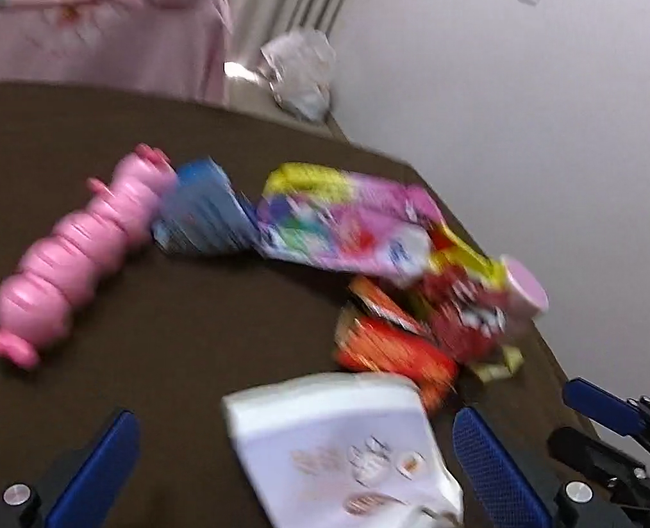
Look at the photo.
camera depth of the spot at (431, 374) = 190mm
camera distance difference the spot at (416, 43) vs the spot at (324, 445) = 1123mm
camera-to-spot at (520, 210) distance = 856mm
